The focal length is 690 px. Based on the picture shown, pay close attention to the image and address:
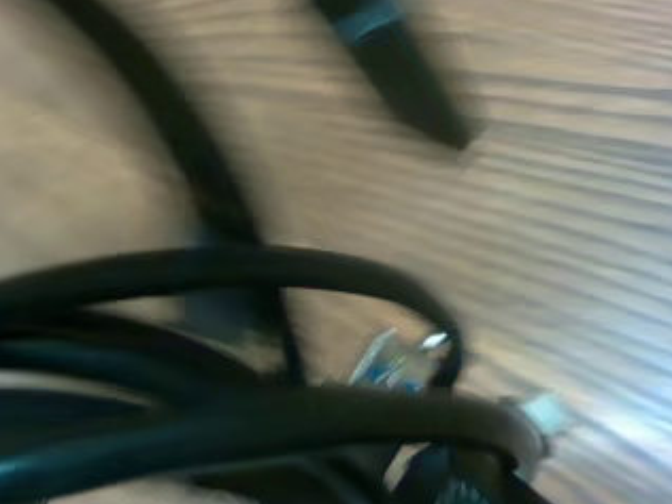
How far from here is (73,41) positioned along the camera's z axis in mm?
436

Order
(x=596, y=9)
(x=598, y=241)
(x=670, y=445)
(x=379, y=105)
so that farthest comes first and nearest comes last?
1. (x=379, y=105)
2. (x=596, y=9)
3. (x=598, y=241)
4. (x=670, y=445)

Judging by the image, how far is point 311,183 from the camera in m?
0.33

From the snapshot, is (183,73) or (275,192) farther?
(183,73)

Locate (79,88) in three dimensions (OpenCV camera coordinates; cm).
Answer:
(-16.3, -10.4, 41.8)

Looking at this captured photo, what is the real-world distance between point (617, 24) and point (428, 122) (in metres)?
0.08

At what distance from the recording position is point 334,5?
0.36m

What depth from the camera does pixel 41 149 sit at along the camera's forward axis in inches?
16.36

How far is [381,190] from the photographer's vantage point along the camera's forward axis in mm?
313

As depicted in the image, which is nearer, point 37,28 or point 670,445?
point 670,445

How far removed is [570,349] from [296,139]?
15.7 cm

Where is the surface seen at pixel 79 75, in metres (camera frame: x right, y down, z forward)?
(-0.165, -0.113, 0.422)

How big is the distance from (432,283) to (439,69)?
0.10 metres

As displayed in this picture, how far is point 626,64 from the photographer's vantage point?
287 millimetres

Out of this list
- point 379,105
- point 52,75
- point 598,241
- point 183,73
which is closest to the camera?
point 598,241

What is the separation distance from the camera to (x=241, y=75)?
36.7cm

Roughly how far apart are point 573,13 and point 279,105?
140 mm

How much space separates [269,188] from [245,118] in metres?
0.05

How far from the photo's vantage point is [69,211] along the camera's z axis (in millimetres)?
388

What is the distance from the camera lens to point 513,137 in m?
0.30

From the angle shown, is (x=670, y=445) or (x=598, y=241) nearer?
(x=670, y=445)

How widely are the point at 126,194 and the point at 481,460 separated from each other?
0.32 metres

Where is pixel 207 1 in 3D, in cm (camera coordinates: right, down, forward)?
(-7.6, -14.9, 39.6)
